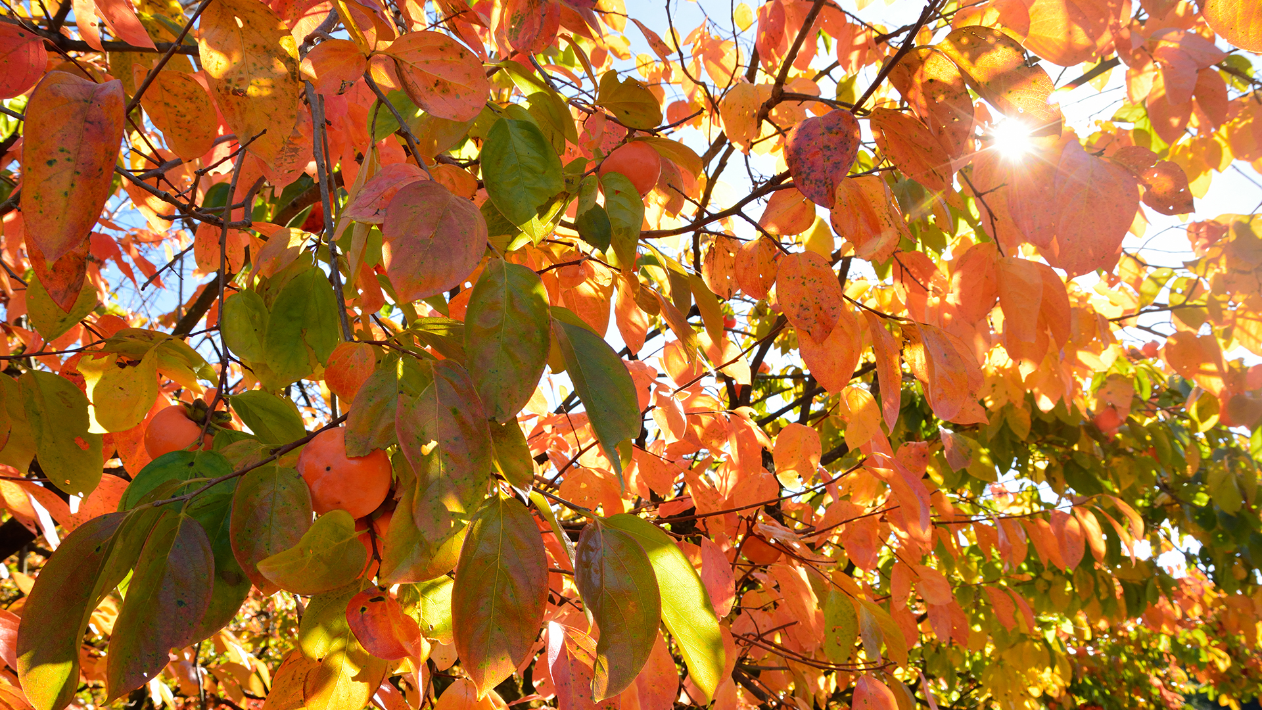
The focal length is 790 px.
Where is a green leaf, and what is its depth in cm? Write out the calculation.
Pixel: (497, 591)
Edges: (482, 693), (507, 498)
Span in the image = sqrt((507 - 482)^2 + (693 - 498)^2) = 197 px
Physical span ≈ 12.5 cm
Distance = focal length * physical span / span in the image = 790 * 12.5 / 197 = 50.1 cm
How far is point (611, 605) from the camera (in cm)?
52.3
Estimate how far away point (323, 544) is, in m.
0.487
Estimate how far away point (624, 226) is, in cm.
73.3
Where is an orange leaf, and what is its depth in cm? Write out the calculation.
Pixel: (67, 161)
Edges: (49, 292), (79, 77)
Span in the image = sqrt((79 - 49)^2 + (292 - 77)^2) = 217 px
Physical span ≈ 13.3 cm
Distance = focal length * physical span / span in the image = 790 * 13.3 / 217 = 48.4 cm
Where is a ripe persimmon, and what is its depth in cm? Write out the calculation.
Pixel: (344, 475)
Edges: (303, 451), (384, 499)
Span in the image = sqrt((384 - 303)^2 + (499 - 451)^2) = 94 px
Physical span ≈ 6.6 cm
Distance = focal length * physical span / span in the image = 790 * 6.6 / 94 = 55.5 cm
